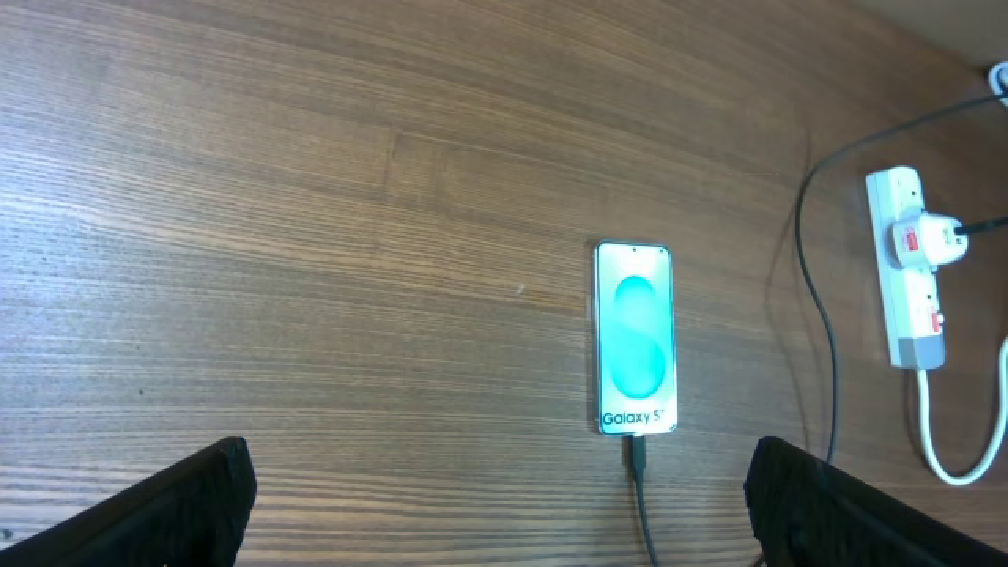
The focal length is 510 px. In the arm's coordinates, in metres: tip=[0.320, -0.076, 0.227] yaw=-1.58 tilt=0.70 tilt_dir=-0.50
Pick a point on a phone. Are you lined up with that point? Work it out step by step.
Phone: pixel (635, 323)
Spot straight below the gripper: (357, 389)
Gap right in the picture ≈ 0.204 m
Gap up in the picture ≈ 0.048 m
Picture right, in the arm's axes = (cos(yaw), sin(yaw)) = (cos(-1.58), sin(-1.58)) = (-0.009, -1.000)
Picture up, in the arm's axes = (-sin(yaw), cos(yaw)) = (1.000, -0.009)
Move = gap right · picture right + gap up · picture up = 0.204 · (-0.009, -1.000) + 0.048 · (1.000, -0.009) = (0.046, -0.204) m
Target = tip + move = (0.320, -0.076) + (0.046, -0.204) = (0.366, -0.280) m
Distance to move = √(0.046² + (-0.204)²) = 0.209 m
Lined up (within 0.02 m)? 0.209 ≥ 0.02, so no
